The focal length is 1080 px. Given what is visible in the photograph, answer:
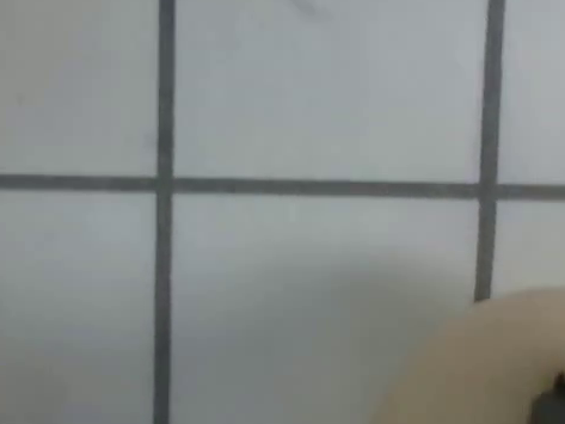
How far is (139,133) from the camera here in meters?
0.16

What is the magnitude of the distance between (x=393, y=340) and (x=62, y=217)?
5.4 centimetres

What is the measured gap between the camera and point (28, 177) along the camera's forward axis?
0.16 meters

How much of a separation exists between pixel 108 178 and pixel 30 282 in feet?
0.07

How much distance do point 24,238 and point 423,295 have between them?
61mm

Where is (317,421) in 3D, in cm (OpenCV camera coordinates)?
(0.5, 3.2, 16.8)

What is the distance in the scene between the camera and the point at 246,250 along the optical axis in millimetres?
165

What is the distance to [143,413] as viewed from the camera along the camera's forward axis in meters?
0.17

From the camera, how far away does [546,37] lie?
16.3 centimetres

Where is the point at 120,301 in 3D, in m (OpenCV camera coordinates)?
(-0.025, 0.014, 0.165)

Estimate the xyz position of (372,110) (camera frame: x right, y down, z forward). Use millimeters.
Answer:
(13, -15, 163)

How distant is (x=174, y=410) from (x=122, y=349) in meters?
0.01

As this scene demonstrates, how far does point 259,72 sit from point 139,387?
2.04 inches

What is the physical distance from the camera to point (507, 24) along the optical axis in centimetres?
16.3

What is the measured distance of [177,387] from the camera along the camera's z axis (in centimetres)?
16.6

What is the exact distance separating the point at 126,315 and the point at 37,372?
0.02m

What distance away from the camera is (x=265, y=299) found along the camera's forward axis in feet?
0.54

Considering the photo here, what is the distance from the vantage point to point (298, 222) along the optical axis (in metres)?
0.17
